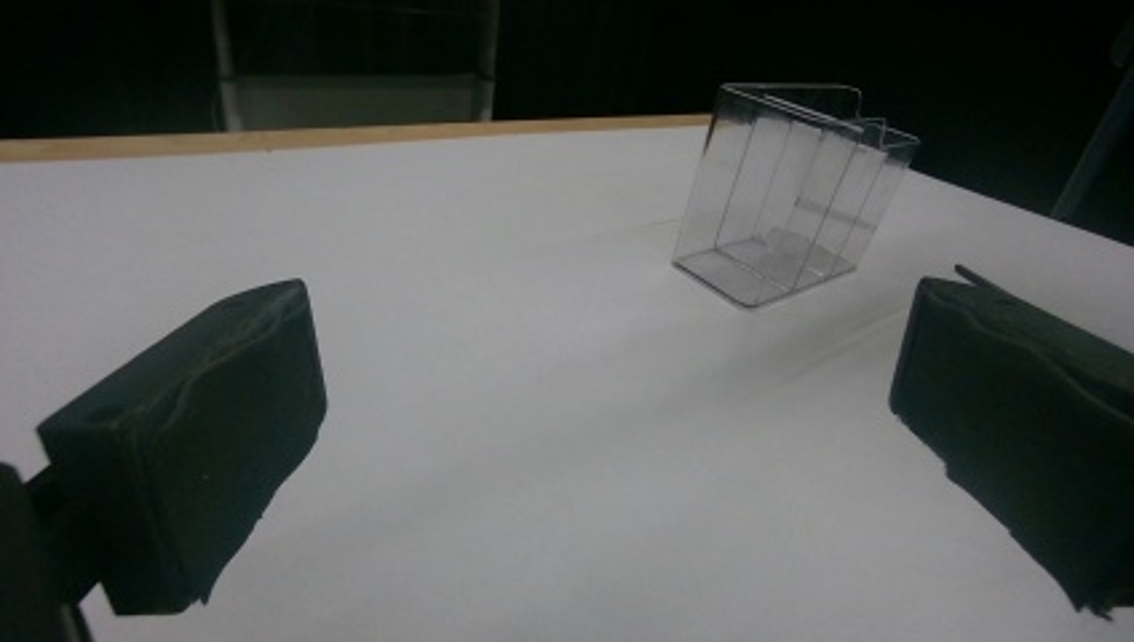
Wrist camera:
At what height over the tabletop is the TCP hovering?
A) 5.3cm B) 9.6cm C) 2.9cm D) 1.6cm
B
